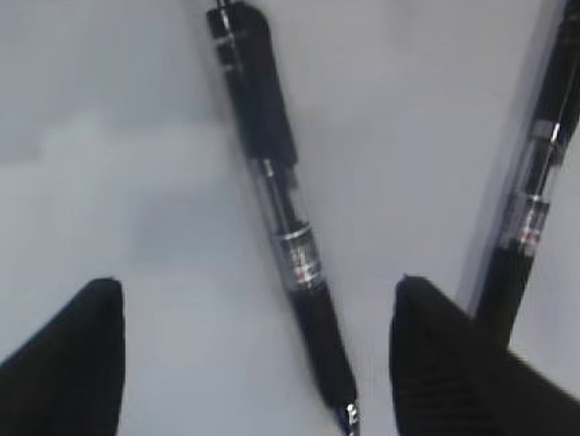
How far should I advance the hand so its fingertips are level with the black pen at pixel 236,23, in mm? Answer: approx. 78 mm
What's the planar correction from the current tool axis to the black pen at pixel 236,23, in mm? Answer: left: 6 mm, up: 41 mm
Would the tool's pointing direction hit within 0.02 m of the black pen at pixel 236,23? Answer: nope
